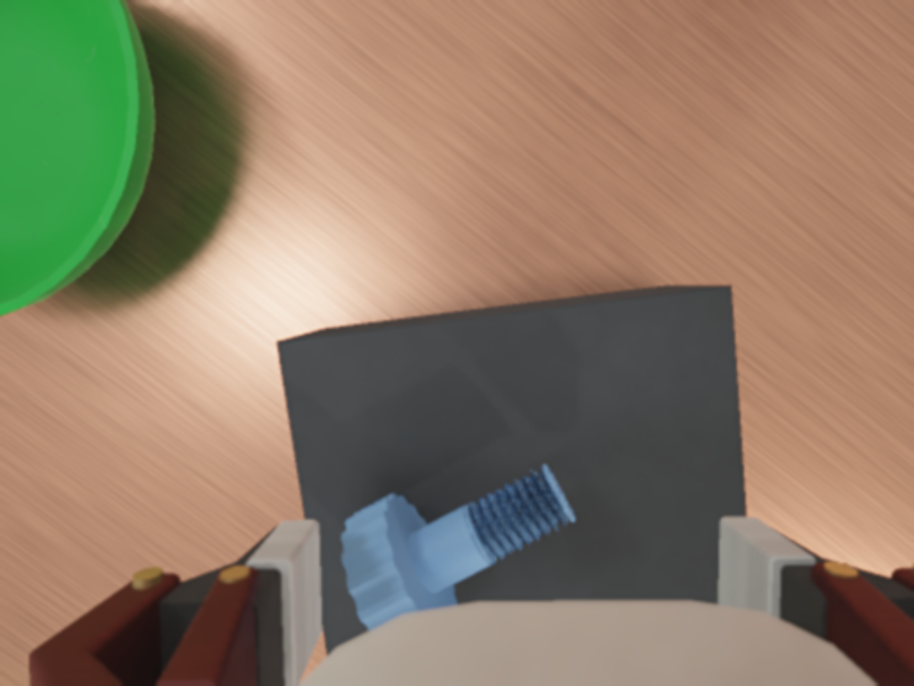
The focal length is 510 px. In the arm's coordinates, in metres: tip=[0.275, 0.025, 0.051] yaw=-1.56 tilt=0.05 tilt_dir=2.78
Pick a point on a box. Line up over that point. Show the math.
Box: at (522, 408)
Going straight down, the gripper lands at: (513, 542)
Gap right in the picture ≈ 0.004 m
Gap up in the picture ≈ 0.030 m
Picture right, in the arm's axes = (cos(yaw), sin(yaw)) = (cos(-1.56), sin(-1.56)) = (0.011, -1.000)
Picture up, in the arm's axes = (-sin(yaw), cos(yaw)) = (1.000, 0.011)
Move = gap right · picture right + gap up · picture up = 0.004 · (0.011, -1.000) + 0.030 · (1.000, 0.011) = (0.030, -0.004) m
Goal = tip + move = (0.275, 0.025) + (0.030, -0.004) = (0.305, 0.021) m
Distance to move = √(0.030² + (-0.004)²) = 0.030 m
Lined up before the move (within 0.02 m)? 0.030 ≥ 0.02, so no
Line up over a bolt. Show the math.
Bolt: at (443, 549)
Going straight down, the gripper lands at: (513, 542)
Gap right in the picture ≈ -0.017 m
Gap up in the picture ≈ 0.001 m
Picture right, in the arm's axes = (cos(yaw), sin(yaw)) = (cos(-1.56), sin(-1.56)) = (0.011, -1.000)
Picture up, in the arm's axes = (-sin(yaw), cos(yaw)) = (1.000, 0.011)
Move = gap right · picture right + gap up · picture up = -0.017 · (0.011, -1.000) + 0.001 · (1.000, 0.011) = (0.001, 0.017) m
Goal = tip + move = (0.275, 0.025) + (0.001, 0.017) = (0.276, 0.042) m
Distance to move = √(0.001² + 0.017²) = 0.017 m
Lined up before the move (within 0.02 m)? 0.017 < 0.02, so yes
